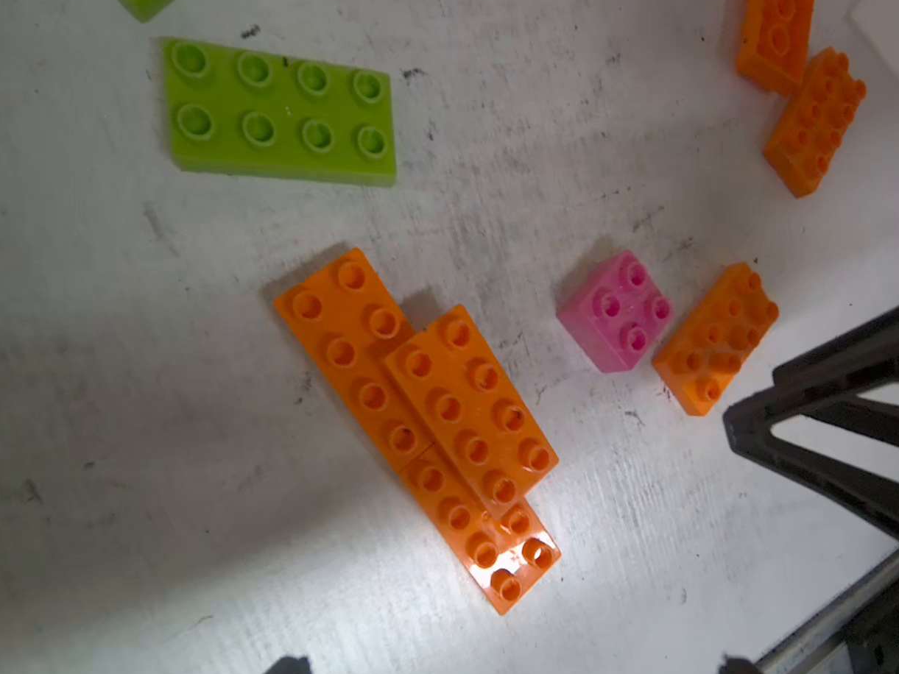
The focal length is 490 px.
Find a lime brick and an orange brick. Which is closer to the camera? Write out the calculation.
Lime brick: pixel (263, 116), depth ≈ 14.2 cm
Orange brick: pixel (705, 352), depth ≈ 21.1 cm
Comparison: 14.2 < 21.1
Answer: lime brick
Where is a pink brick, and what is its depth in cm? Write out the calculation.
Location: (617, 312)
Endpoints: (580, 345), (655, 285)
Size in pixels = sqrt((655 - 580)^2 + (345 - 285)^2) = 96 px
Actual size ≈ 3.6 cm
Depth = focal length * actual size / size in pixels = 490 * 3.6 / 96 = 18.4 cm
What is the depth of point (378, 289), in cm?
15.8
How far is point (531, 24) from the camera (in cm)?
18.9
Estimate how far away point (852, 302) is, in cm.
26.3
